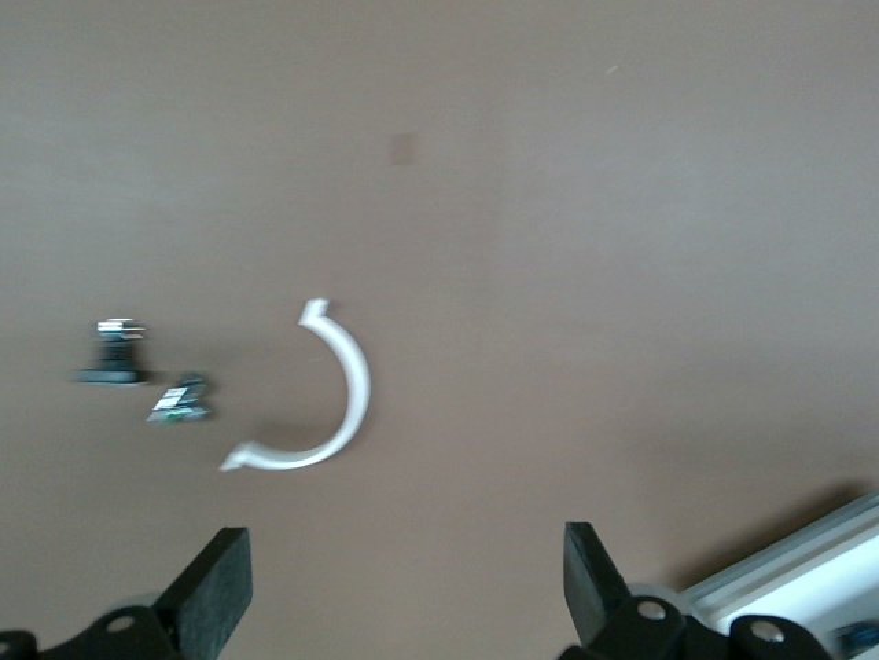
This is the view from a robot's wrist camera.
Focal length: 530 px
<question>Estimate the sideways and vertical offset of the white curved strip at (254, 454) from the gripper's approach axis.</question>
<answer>left by 184 millimetres / down by 92 millimetres</answer>
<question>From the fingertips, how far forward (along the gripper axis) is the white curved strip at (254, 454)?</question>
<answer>about 371 millimetres</answer>
